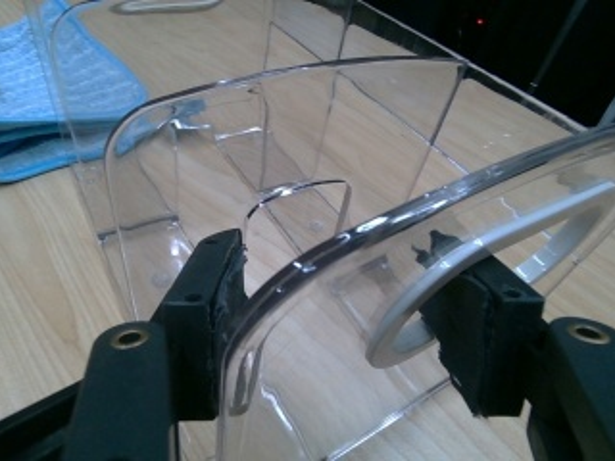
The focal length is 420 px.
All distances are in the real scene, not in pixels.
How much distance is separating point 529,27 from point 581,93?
371 millimetres

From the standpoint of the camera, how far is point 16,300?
0.643 feet

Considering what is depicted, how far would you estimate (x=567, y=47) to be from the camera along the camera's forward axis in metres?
1.832

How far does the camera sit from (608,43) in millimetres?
1705

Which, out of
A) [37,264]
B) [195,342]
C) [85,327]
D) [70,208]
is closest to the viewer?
[195,342]

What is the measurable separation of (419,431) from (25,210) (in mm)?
241

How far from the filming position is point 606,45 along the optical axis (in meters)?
1.717

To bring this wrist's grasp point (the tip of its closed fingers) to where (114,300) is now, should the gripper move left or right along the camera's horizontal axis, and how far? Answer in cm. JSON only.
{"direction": "left", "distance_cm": 10.2}

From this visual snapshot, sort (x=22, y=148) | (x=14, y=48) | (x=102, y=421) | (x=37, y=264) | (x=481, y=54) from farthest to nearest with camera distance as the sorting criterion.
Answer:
(x=481, y=54)
(x=14, y=48)
(x=22, y=148)
(x=37, y=264)
(x=102, y=421)

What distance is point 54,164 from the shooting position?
0.267 metres

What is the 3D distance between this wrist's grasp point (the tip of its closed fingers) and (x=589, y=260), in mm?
260

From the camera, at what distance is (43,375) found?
0.173m

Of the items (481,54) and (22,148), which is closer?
(22,148)

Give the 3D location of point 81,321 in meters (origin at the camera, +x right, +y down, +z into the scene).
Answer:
(-0.107, 0.043, 0.194)

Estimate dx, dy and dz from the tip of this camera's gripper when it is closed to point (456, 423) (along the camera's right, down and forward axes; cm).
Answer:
(6.1, 8.1, 7.7)

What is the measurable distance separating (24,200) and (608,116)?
211.4 cm

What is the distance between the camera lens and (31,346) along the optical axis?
18.1cm

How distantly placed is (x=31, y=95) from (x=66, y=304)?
20.5 cm

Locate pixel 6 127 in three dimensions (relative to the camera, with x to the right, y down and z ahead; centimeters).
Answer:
(-19.1, -6.5, 26.0)

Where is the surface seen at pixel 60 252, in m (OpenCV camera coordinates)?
(-0.132, 0.012, 0.220)

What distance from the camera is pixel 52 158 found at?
271 mm

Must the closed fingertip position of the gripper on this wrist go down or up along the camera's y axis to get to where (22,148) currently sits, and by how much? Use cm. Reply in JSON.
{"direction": "up", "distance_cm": 6.1}

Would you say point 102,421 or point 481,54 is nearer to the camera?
point 102,421

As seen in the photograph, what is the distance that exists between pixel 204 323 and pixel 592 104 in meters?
2.239

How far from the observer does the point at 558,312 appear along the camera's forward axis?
0.823 ft

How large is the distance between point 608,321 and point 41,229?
0.334 m

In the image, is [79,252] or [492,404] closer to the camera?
[492,404]
